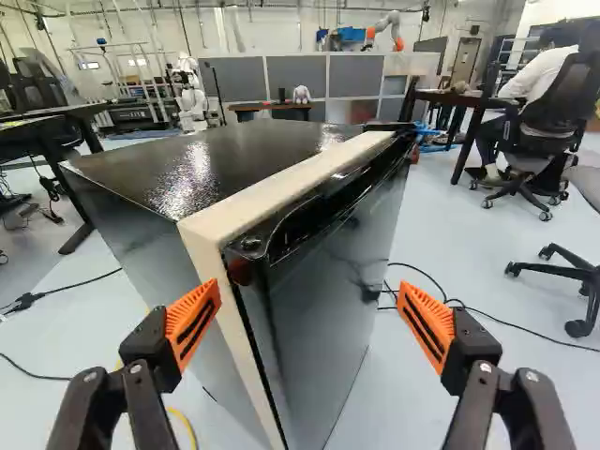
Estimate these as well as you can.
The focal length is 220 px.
Query: I'd like the distance from the camera to the glossy door at (328, 292).
a. 0.189 m
b. 0.267 m
Result: b
Query: Which of the two, the pale strip at (282, 187) or pixel (357, 293), is further from the camera?
a. pixel (357, 293)
b. the pale strip at (282, 187)
Result: a
Query: Could you estimate how far pixel (180, 231) is from the camera?
a. 0.059 m
b. 0.300 m
c. 0.175 m
d. 0.102 m
Result: c
